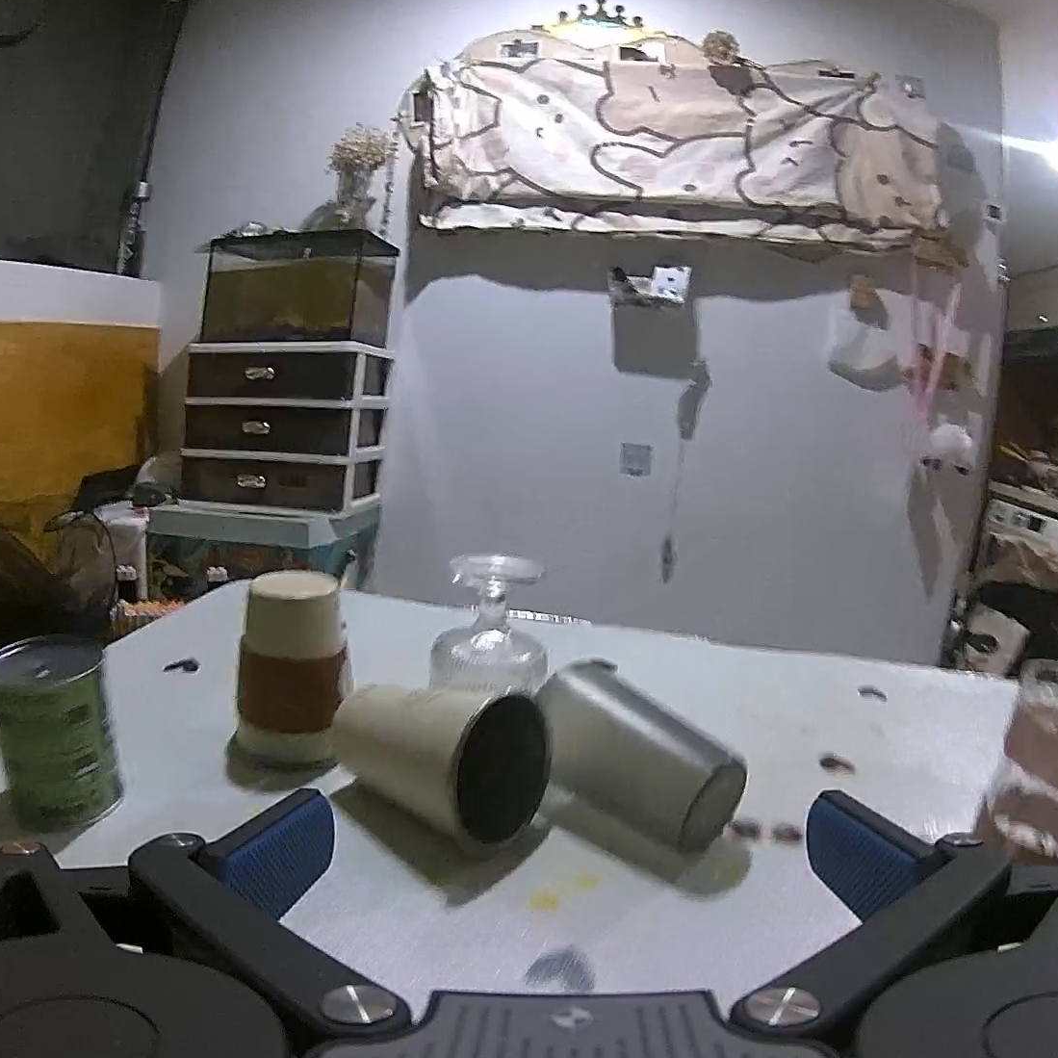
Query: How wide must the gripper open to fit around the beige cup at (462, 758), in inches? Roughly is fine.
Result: The real-world width of the beige cup at (462, 758) is close to 3 inches.
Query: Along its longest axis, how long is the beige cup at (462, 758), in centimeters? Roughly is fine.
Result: The physical length of the beige cup at (462, 758) comes to roughly 11 centimeters.
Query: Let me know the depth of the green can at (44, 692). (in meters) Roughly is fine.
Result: The green can at (44, 692) sits 0.28 meters from the camera.
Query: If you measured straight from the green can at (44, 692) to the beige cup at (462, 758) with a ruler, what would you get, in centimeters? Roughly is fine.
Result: In the real scene, the green can at (44, 692) and the beige cup at (462, 758) are separated by 21 centimeters, point to point.
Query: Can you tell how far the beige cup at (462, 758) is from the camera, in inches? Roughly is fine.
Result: The range from the camera to the beige cup at (462, 758) is 14 inches.
